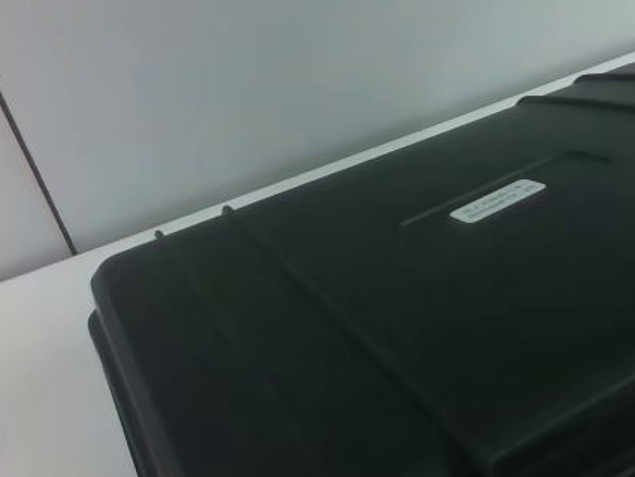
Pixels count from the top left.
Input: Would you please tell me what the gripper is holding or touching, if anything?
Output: Nothing that can be seen; no gripper is visible.
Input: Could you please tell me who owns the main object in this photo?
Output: I'm sorry, but the photo can't show who owns it.
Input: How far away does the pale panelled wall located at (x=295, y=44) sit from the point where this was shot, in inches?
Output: 17.1
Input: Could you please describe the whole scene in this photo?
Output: A large black case or bin with raised ridges across its top fills much of the view, with a small white label on it. It rests on a white surface in front of a pale grey wall with a dark vertical seam on the left. The picture is tilted and slightly blurry.
